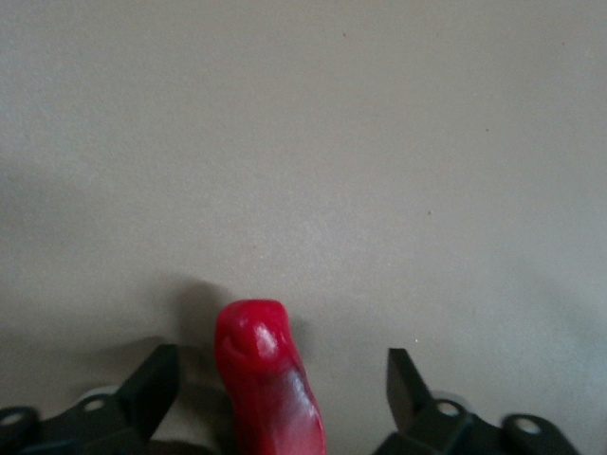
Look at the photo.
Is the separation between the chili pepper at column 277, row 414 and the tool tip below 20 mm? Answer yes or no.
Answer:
no
